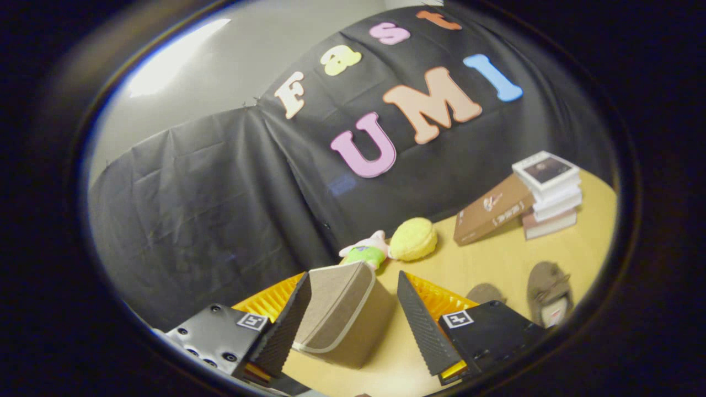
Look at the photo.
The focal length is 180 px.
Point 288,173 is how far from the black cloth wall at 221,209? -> 46 cm
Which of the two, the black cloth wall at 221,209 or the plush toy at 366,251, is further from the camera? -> The black cloth wall
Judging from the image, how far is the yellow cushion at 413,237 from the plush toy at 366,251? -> 17 cm
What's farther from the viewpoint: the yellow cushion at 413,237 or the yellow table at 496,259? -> The yellow cushion
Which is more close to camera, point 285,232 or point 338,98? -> Point 338,98
